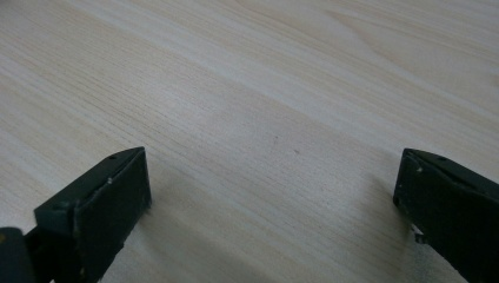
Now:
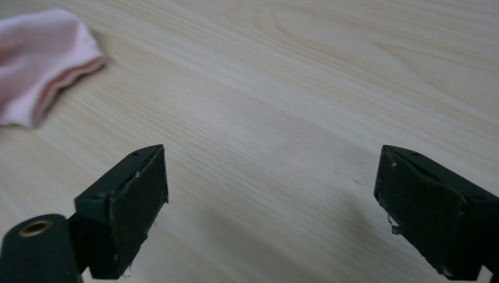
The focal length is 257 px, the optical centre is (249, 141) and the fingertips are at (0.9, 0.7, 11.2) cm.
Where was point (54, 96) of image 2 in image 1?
out of view
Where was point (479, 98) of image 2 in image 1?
[424, 68]
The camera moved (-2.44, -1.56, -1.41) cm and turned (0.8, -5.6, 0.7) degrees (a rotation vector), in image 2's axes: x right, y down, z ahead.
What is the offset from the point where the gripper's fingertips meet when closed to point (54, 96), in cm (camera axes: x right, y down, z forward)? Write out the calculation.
Match in image 1: out of view, so can't triangulate
Estimated depth ≈ 16.3 cm
Right of the camera = (x − centre x) × depth / focal length = (54 − 249) × 16.3 / 257 = -12.4 cm
Down from the camera = (y − centre y) × depth / focal length = (96 − 141) × 16.3 / 257 = -2.9 cm
From the fingertips = (right, down, depth) − fingertips = (-12.4, -2.9, 16.3) − (0.9, 0.7, 11.2) = (-13.3, -3.6, 5.1) cm
Is that point where the fingertips would close? no
